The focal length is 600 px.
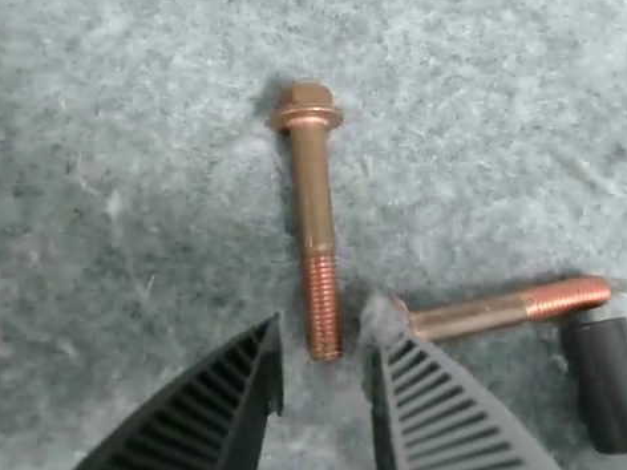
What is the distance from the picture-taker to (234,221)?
0.17m

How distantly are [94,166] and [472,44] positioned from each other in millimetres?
122

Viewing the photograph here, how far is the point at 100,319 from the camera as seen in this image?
15.3 cm

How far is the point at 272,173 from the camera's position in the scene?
0.17m

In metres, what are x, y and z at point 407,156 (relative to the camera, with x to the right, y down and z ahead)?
(0.028, -0.024, 0.179)

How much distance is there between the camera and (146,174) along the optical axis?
165 mm

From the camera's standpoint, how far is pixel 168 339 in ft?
0.51

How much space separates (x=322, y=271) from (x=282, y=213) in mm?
21

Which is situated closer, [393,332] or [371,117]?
[393,332]

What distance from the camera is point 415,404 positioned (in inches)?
3.96

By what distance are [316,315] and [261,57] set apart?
0.08 m

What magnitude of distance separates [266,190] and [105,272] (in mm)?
48

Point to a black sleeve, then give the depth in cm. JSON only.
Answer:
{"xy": [614, 384], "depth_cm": 16.0}

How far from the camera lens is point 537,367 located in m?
0.17

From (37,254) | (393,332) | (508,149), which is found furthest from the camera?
(508,149)

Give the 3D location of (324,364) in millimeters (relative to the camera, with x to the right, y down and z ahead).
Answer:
(3, 35, 159)

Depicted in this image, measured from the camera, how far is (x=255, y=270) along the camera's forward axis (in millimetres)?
163
